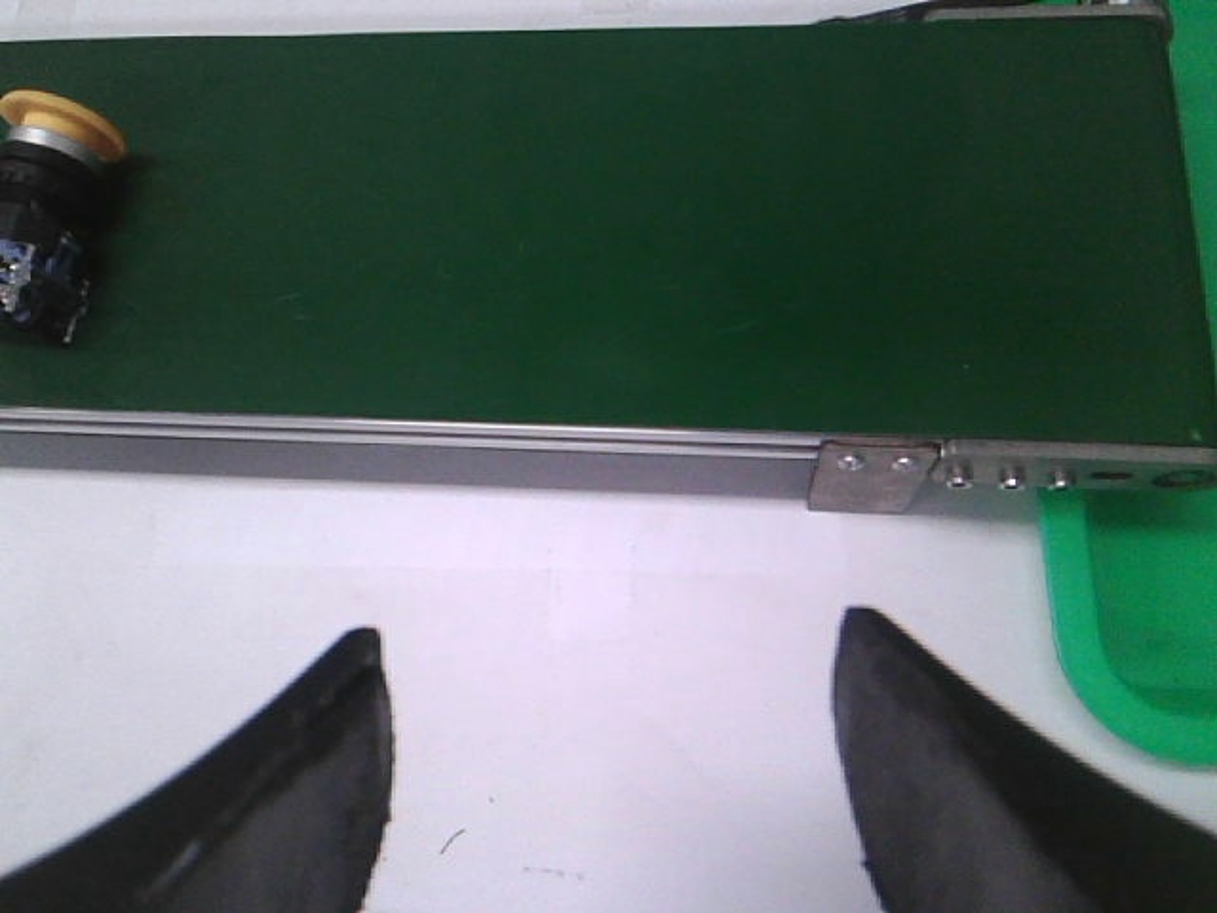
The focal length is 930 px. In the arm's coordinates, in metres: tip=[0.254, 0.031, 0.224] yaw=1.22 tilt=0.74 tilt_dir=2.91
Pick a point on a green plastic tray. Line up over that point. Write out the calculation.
Green plastic tray: at (1130, 556)
Where the gripper would land: (694, 765)
Offset right in the image ≈ 0.152 m
Offset up in the image ≈ 0.065 m
Image right, in the arm's axes = (cos(yaw), sin(yaw)) = (cos(1.22), sin(1.22)) = (0.344, 0.939)
Image up, in the arm's axes = (-sin(yaw), cos(yaw)) = (-0.939, 0.344)
Move = offset right × image right + offset up × image up = 0.152 × (0.344, 0.939) + 0.065 × (-0.939, 0.344) = (-0.009, 0.165) m
Target = tip + move = (0.254, 0.031) + (-0.009, 0.165) = (0.245, 0.196) m
Distance to move = √((-0.009)² + 0.165²) = 0.165 m
Already lined up (within 0.02 m)? 0.165 ≥ 0.02, so no
